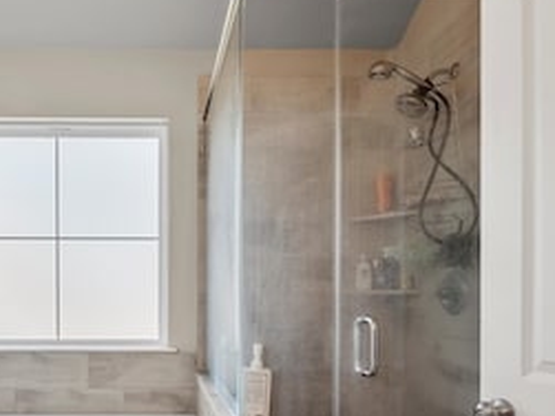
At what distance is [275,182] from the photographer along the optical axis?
1.96 metres

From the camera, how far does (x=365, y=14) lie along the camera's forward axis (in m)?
2.06

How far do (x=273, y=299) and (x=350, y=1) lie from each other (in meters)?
0.90

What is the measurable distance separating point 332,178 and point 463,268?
18.6 inches

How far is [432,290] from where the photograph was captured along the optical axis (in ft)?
6.65

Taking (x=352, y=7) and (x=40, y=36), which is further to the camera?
(x=40, y=36)

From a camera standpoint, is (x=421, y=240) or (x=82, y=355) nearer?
(x=421, y=240)

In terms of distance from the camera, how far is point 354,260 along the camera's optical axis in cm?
199

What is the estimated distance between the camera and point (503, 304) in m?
1.44

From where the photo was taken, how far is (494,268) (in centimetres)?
148

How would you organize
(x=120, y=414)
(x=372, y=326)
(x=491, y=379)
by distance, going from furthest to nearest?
(x=120, y=414) → (x=372, y=326) → (x=491, y=379)

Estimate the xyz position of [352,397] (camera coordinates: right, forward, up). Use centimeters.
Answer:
(22, 194, -58)

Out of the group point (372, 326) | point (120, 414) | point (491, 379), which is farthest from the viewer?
point (120, 414)

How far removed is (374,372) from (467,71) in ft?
3.05

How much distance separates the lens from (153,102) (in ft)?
9.83

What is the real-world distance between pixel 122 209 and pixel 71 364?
779mm

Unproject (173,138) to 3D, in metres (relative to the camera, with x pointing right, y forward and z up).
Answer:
(-0.50, 3.00, 0.31)

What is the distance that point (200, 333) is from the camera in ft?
9.47

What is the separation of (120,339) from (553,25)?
7.23 feet

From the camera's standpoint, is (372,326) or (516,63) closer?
(516,63)

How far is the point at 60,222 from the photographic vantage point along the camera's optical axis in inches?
117

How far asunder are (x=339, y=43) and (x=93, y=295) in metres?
1.64

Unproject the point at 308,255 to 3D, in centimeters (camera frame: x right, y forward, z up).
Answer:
(8, 195, -15)
